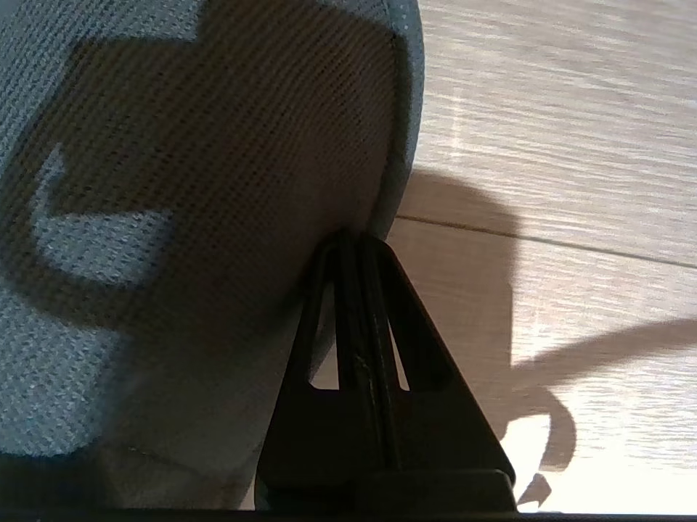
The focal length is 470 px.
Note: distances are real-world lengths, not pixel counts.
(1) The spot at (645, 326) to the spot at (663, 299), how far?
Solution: 0.9 centimeters
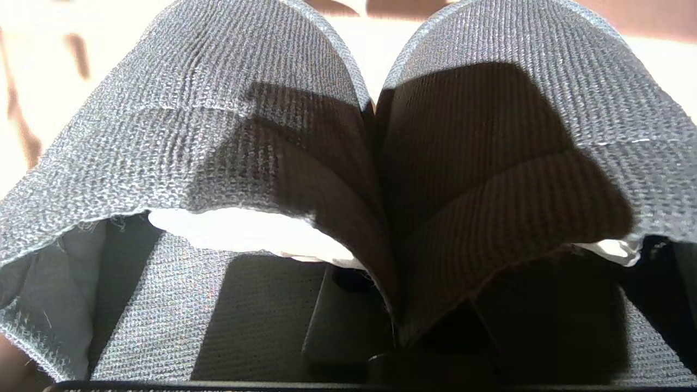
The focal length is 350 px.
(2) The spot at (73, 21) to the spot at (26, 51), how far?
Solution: 6.6 centimeters
